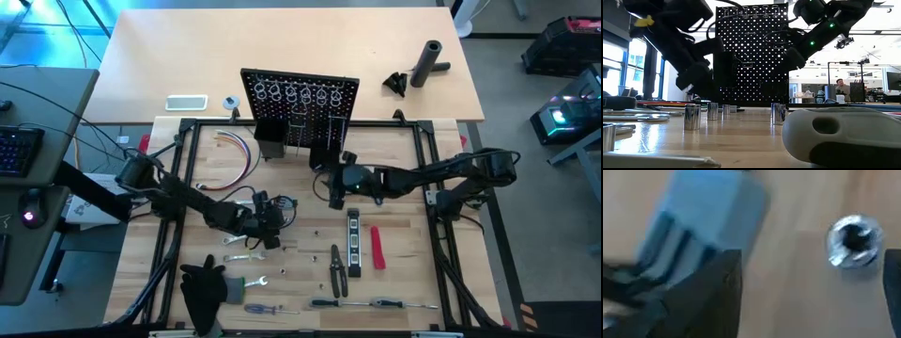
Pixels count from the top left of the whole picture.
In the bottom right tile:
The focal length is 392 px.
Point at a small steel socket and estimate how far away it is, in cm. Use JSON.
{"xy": [853, 241], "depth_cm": 11.9}
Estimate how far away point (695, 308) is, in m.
0.07
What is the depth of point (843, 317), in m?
0.13
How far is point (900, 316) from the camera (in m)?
0.09
